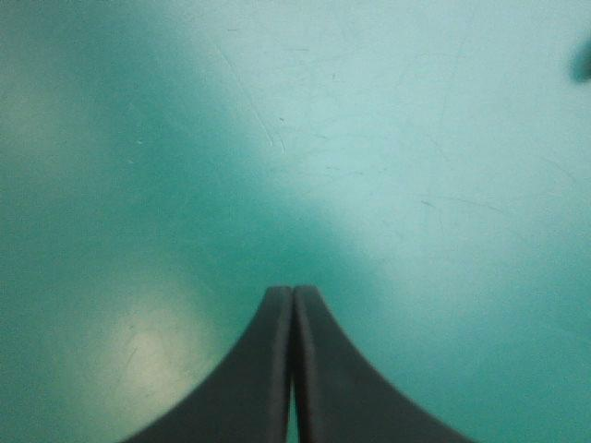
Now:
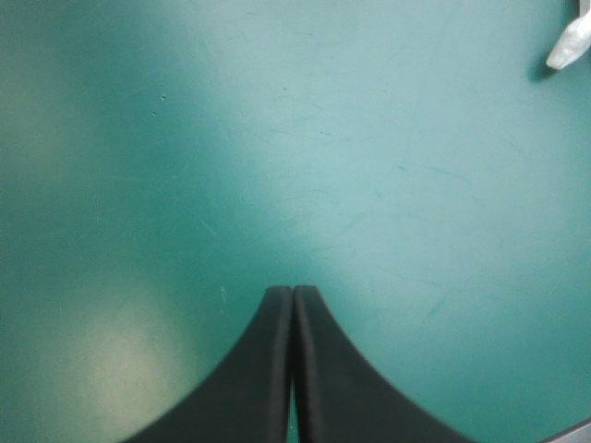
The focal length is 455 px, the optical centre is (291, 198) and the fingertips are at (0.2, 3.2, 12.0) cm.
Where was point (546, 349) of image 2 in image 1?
out of view
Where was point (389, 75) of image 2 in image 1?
[404, 91]
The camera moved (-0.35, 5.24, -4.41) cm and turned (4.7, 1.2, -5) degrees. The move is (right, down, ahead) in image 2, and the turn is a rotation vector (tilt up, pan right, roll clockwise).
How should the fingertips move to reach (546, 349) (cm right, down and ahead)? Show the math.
In image 1: out of view, so can't triangulate
Depth ≈ 30.4 cm
Right of the camera ≈ 16.8 cm
Down from the camera ≈ 9.9 cm
From the fingertips = (right, down, depth) − fingertips = (16.8, 9.9, 30.4) − (0.2, 3.2, 12.0) = (16.6, 6.7, 18.4) cm
Is that point where the fingertips would close? no
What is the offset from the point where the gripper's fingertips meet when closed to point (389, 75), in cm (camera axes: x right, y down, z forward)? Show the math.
In image 1: (404, 91)
Lens distortion: small
Without the rotation = (404, 91) rotated by (-4.7, -1.2, 5) degrees = (399, 140)
Parallax in y = 140 − 75 = 65 px
Pixels from centre = 140 − 198 = -58 px
Depth = (focal length × move down − pixels from centre × move ahead) ÷ parallax = (455 × 5.24 − (-58) × (-4.41)) ÷ 65 = (2384.2 − 255.78) ÷ 65 = 2128.42 ÷ 65 = 32.7 cm
Right of the camera = (x − centre x) × depth ÷ focal length = (389 − 291) × 32.7 ÷ 455 = 7.0 cm
Down from the camera = (y − centre y) × depth ÷ focal length = (75 − 198) × 32.7 ÷ 455 = -8.8 cm
From the fingertips = (right, down, depth) − fingertips = (7.0, -8.8, 32.7) − (0.2, 3.2, 12.0) = (6.8, -12.0, 20.7) cm
Is that point where the fingertips would close? no
